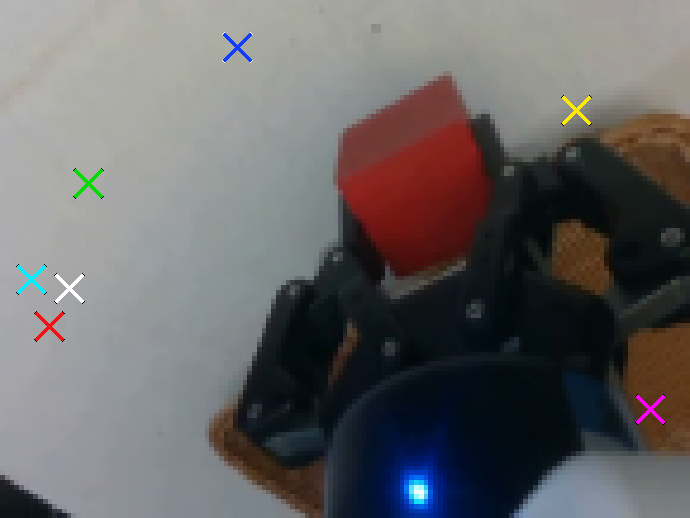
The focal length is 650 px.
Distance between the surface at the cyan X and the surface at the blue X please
24.7 cm.
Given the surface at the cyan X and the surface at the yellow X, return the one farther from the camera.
The surface at the cyan X.
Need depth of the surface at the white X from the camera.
49.8 cm.
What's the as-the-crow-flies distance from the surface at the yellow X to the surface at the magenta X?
24.9 cm.
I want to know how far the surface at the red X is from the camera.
52.3 cm.
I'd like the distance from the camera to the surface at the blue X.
38.3 cm.
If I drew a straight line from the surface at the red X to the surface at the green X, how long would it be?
14.3 cm.
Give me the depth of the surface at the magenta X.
50.3 cm.
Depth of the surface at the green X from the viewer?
44.4 cm.
